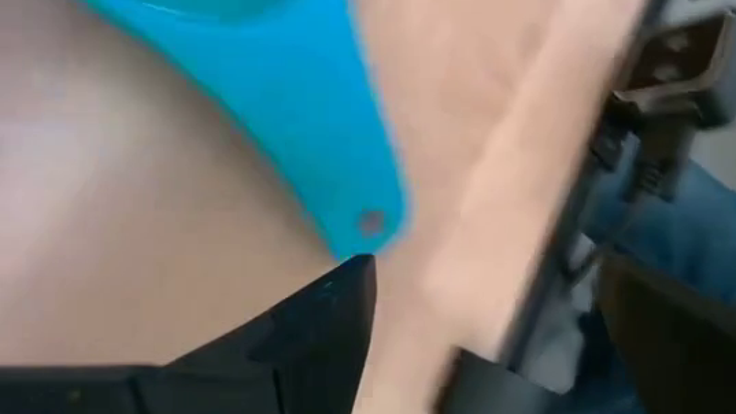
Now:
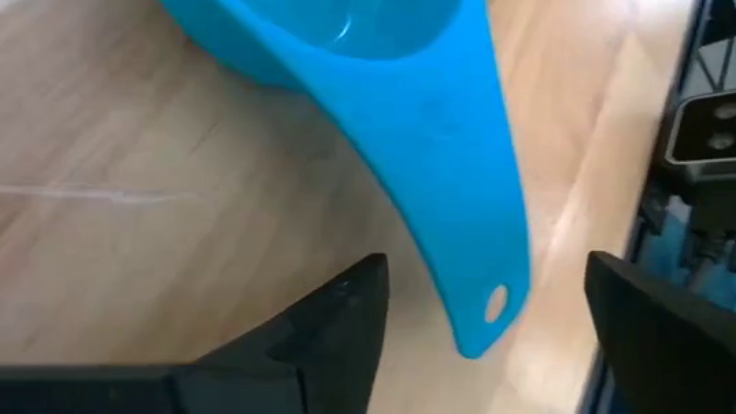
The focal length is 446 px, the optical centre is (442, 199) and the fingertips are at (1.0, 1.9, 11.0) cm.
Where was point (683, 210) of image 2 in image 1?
[631, 144]
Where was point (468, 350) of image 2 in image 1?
[340, 249]
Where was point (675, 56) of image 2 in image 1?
out of view
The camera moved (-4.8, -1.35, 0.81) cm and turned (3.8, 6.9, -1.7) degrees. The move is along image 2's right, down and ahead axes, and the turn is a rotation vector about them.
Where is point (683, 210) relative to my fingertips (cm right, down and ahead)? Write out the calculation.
Match in image 1: (631, 144)
Lens distortion: small
Without the rotation = (631, 144) rotated by (-3.8, -6.9, 1.7) degrees = (571, 180)
Parallax in x = 571 - 683 = -112 px
Pixels from centre = 571 - 442 = 129 px
Depth = (focal length * move right - pixels from centre * move ahead) / parallax = (446 * (-4.8) - 129 * 0.81) / (-112) = (-2140.8 - 104.49) / (-112) = -2245.29 / (-112) = 20.0 cm
Right of the camera = (x - centre x) * depth / focal length = (683 - 442) * 20.0 / 446 = 10.8 cm
Down from the camera = (y - centre y) * depth / focal length = (210 - 199) * 20.0 / 446 = 0.5 cm
From the fingertips = (right, down, depth) - fingertips = (10.8, 0.5, 20.0) - (1.0, 1.9, 11.0) = (9.8, -1.4, 9.0) cm
Is that point where the fingertips would close? no
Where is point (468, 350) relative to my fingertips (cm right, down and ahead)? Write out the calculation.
Match in image 1: (340, 249)
Lens distortion: small
Without the rotation = (340, 249) rotated by (-3.8, -6.9, 1.7) degrees = (278, 278)
Parallax in x = 278 - 468 = -190 px
Pixels from centre = 278 - 442 = -164 px
Depth = (focal length * move right - pixels from centre * move ahead) / parallax = (446 * (-4.8) - (-164) * 0.81) / (-190) = (-2140.8 - (-132.84)) / (-190) = -2007.96 / (-190) = 10.6 cm
Right of the camera = (x - centre x) * depth / focal length = (468 - 442) * 10.6 / 446 = 0.6 cm
Down from the camera = (y - centre y) * depth / focal length = (350 - 199) * 10.6 / 446 = 3.6 cm
From the fingertips = (right, down, depth) - fingertips = (0.6, 3.6, 10.6) - (1.0, 1.9, 11.0) = (-0.4, 1.7, -0.4) cm
Is that point where the fingertips would close? maybe
